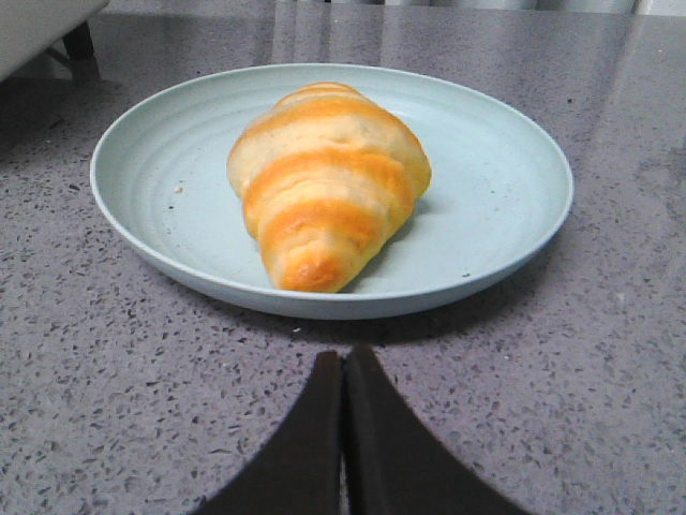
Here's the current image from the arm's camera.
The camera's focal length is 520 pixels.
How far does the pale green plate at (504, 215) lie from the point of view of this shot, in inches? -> About 9.4 in
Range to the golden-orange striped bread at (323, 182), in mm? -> About 194 mm
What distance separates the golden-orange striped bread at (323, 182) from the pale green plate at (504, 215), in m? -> About 0.092 m
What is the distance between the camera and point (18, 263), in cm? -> About 20.9 cm
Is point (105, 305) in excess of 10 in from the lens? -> Nope
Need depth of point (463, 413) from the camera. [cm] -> About 16.4 cm
